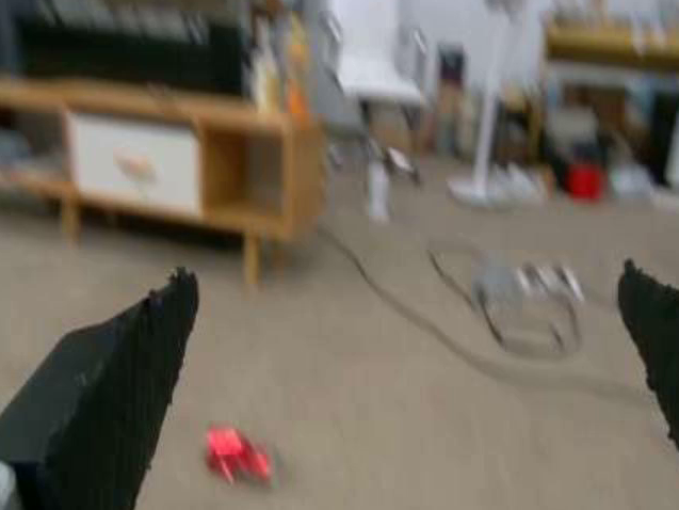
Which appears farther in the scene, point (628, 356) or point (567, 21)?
point (567, 21)

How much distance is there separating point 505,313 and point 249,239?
0.817 metres

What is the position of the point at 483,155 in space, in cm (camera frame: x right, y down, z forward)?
(76.3, -39.6, 272.7)

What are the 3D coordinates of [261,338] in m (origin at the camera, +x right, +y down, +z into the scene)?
(-0.202, 0.164, 1.359)

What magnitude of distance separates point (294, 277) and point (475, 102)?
94.91 inches

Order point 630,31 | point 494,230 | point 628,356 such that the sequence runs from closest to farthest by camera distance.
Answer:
point 628,356 < point 494,230 < point 630,31

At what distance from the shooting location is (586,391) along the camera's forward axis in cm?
122.7

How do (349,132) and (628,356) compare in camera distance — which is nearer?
(628,356)

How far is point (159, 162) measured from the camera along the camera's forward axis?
64.95 inches

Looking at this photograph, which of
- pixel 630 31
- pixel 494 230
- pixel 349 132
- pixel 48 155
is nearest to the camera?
pixel 48 155

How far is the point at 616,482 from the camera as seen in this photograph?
3.134ft

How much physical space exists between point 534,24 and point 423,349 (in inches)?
130.10

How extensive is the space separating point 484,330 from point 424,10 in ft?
10.462

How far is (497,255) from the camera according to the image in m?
2.040

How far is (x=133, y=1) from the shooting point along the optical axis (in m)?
3.060

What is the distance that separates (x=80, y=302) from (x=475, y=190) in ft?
6.335

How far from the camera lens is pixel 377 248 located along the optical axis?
2018 mm

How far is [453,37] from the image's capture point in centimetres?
418.0

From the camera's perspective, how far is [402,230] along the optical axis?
222.5 centimetres

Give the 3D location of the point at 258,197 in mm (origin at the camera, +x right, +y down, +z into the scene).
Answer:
(-275, -145, 1801)

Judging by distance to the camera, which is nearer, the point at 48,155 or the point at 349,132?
the point at 48,155

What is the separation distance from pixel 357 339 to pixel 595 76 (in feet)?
10.357

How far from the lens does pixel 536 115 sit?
129.34 inches
